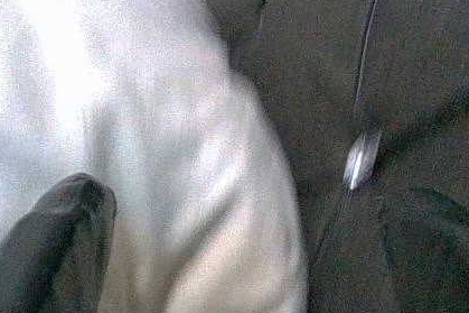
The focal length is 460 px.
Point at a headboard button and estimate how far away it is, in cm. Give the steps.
Position in the image: (359, 158)
Edge pixels: (352, 189), (369, 132)
Size in pixels = sqrt((369 - 352)**2 + (189 - 132)**2) = 59 px
Actual size ~ 2.6 cm
Depth = focal length * actual size / size in pixels = 460 * 2.6 / 59 = 20.3 cm
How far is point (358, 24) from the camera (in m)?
0.228
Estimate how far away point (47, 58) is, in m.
0.139
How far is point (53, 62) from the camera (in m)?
0.139
